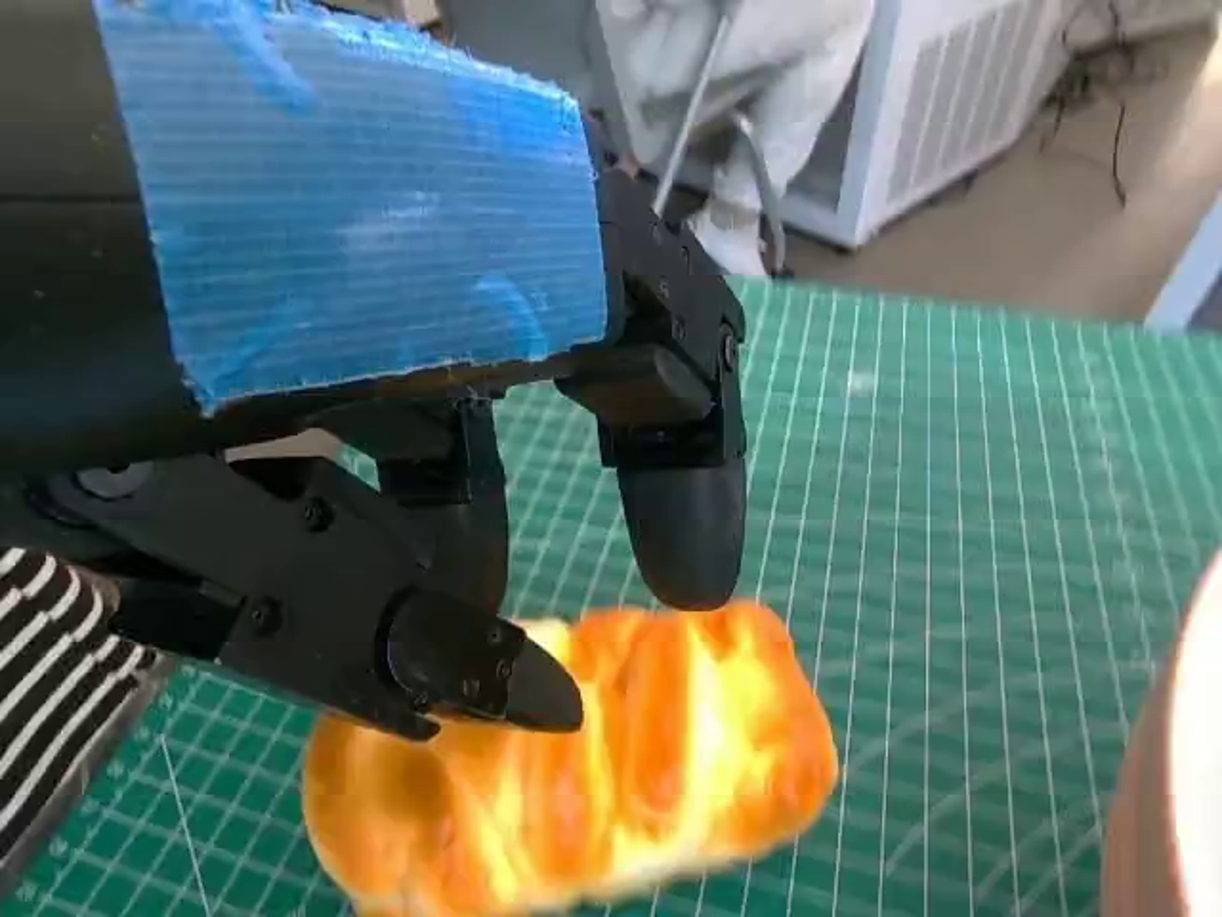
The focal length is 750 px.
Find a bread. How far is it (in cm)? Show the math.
Pixel: (697, 765)
Edge pixels: (305, 806), (827, 719)
Size in the image = sqrt((827 - 305)^2 + (806 - 719)^2) = 529 px
Real size: about 10.7 cm
Depth = focal length * real size / size in the image = 750 * 10.7 / 529 = 15.2 cm
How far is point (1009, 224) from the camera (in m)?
1.61
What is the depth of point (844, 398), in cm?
28.3
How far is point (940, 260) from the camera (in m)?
1.53
